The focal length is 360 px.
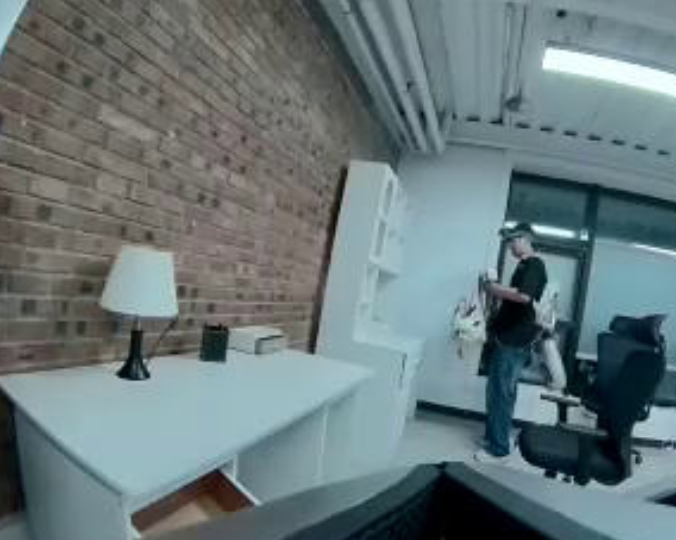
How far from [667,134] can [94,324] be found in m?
3.85

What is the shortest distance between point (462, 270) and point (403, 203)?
0.86 m

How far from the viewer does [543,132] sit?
2.89 m

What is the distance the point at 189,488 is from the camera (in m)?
0.77

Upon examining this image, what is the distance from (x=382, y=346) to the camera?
6.997 ft

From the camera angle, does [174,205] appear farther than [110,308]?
Yes

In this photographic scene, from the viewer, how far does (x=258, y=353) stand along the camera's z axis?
1.51 m

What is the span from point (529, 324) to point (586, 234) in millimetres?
1531

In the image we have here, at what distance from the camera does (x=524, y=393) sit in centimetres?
281.3

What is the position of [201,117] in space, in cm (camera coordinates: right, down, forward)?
(-49.5, -53.4, 124.7)

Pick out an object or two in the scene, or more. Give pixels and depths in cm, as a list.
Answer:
- desk (174,405): 85.7 cm
- drawer (196,505): 76.5 cm

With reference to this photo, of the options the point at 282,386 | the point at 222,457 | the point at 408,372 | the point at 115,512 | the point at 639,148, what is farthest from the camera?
the point at 639,148

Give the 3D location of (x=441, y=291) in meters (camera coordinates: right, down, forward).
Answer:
(0.914, 0.187, 3.106)

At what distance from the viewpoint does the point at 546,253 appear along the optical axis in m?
3.11

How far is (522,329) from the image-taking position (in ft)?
7.24

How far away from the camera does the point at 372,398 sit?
2.09m

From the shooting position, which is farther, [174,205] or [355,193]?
[355,193]

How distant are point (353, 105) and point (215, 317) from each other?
1.63 meters
